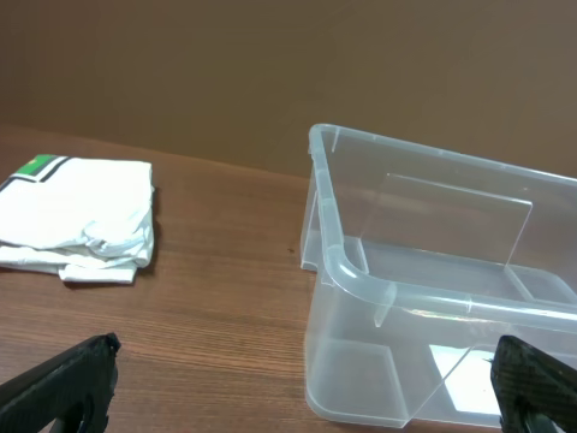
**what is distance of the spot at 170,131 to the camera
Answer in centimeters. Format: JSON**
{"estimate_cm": 59.0}

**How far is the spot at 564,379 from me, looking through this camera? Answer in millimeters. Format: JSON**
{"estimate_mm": 68}

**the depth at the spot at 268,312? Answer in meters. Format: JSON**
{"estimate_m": 0.353}

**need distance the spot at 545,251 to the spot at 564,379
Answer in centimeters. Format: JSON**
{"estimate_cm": 51.8}

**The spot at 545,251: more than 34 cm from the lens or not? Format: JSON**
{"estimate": true}

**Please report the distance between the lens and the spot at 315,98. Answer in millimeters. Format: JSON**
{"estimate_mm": 554}

